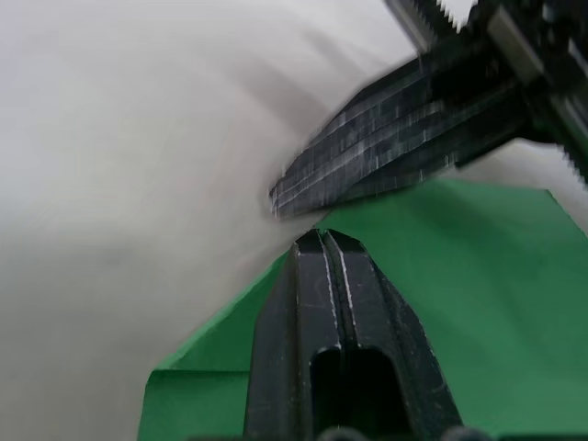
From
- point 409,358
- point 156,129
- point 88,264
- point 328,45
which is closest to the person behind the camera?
point 409,358

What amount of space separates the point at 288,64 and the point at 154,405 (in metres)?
0.13

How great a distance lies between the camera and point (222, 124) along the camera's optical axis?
0.12 meters

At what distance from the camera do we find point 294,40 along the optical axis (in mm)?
161

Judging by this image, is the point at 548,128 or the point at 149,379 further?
the point at 548,128

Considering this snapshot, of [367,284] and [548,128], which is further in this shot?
[548,128]

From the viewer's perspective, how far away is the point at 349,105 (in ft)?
0.34

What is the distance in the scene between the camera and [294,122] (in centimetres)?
12.9

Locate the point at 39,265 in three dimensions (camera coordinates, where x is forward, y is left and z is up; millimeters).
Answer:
(81, 58, -10)

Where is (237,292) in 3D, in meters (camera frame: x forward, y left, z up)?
(0.089, 0.014, -0.018)

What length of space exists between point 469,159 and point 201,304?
8.1 centimetres

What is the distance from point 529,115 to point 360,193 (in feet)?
0.17

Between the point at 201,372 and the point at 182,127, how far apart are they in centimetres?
7.4

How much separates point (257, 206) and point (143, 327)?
44mm

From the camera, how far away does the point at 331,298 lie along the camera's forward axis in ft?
0.21

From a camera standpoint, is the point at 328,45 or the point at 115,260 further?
the point at 328,45

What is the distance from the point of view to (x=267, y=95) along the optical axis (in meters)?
0.13

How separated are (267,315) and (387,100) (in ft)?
0.22

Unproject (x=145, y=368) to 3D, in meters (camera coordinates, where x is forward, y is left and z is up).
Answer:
(0.075, 0.031, -0.031)

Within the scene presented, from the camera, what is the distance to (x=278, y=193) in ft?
0.35

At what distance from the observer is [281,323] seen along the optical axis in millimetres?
64

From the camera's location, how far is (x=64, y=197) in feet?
0.30

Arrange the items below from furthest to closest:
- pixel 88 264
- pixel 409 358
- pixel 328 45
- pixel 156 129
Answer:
pixel 328 45, pixel 156 129, pixel 88 264, pixel 409 358
